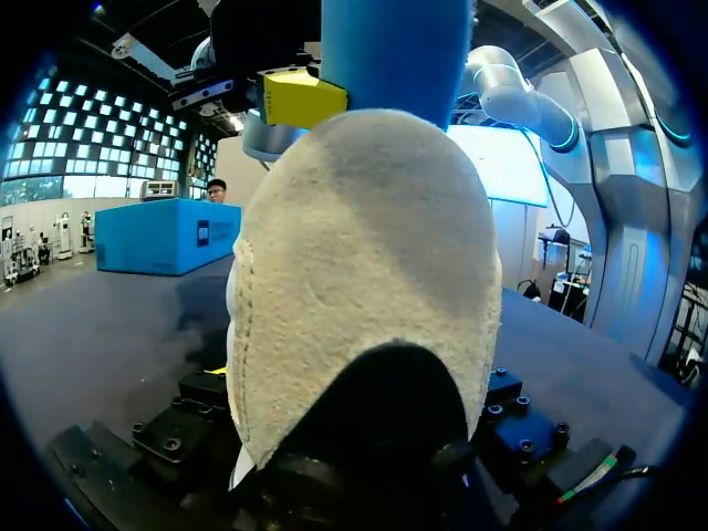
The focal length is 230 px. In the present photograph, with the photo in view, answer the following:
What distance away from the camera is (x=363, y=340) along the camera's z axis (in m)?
0.045

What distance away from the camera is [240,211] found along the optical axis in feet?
2.140

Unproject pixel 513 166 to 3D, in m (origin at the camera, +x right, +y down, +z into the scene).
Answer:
(1.298, -0.837, 1.407)

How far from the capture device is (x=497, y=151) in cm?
146.2

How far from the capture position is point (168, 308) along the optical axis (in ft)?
0.701

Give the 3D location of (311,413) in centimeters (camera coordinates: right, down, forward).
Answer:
(-0.8, 3.0, 4.2)

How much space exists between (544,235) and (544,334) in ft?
9.496

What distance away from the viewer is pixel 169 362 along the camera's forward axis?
0.125m

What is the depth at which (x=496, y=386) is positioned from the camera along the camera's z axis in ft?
0.231

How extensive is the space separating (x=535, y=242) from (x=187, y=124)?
773.1 cm

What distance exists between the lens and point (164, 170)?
13.067 feet

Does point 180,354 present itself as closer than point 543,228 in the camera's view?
Yes

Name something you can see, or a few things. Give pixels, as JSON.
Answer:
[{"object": "blue insole", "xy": [393, 56]}]

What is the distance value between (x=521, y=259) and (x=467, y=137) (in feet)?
4.858

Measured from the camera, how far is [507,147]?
1.399m

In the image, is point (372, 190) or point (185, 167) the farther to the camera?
point (185, 167)

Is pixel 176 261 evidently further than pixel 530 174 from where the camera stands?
No

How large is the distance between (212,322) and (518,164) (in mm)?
2088
